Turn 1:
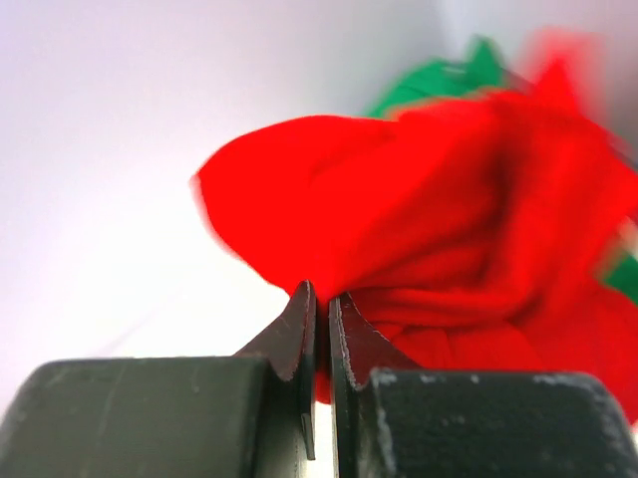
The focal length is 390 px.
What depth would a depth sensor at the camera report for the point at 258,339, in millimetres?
91 millimeters
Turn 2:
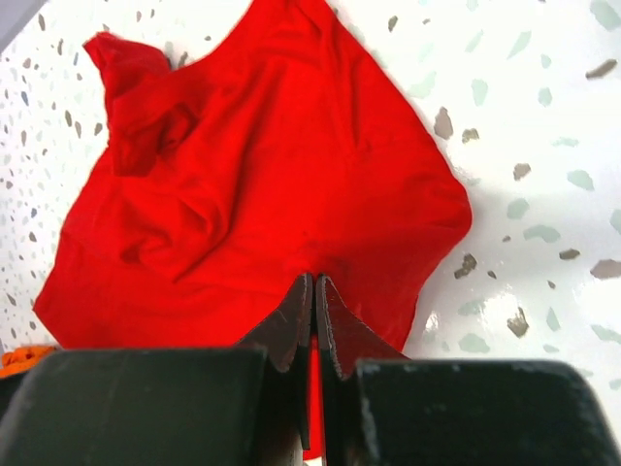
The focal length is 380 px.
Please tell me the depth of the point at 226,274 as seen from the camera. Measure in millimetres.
349 millimeters
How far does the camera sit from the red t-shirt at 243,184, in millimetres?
329 millimeters
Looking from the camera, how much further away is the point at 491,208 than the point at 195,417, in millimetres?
215 millimeters
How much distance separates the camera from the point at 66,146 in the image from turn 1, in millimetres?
386 millimeters
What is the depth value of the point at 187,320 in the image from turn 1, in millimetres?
644 millimeters
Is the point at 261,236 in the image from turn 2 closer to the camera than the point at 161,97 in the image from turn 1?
yes
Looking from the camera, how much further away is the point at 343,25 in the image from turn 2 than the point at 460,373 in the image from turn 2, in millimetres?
242 millimeters
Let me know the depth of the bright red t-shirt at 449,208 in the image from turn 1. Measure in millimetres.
178 millimeters
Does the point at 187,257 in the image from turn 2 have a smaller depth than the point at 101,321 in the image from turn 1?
yes
